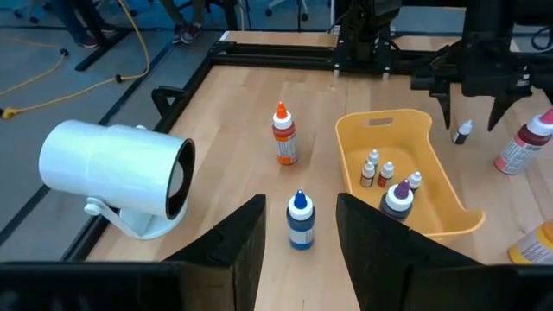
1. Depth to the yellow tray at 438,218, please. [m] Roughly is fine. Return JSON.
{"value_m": 0.39}
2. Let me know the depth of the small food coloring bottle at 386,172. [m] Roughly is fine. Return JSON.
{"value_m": 0.40}
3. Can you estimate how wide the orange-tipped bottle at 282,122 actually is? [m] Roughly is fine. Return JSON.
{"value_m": 0.03}
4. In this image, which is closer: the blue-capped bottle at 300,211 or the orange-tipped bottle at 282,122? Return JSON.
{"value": "blue-capped bottle"}
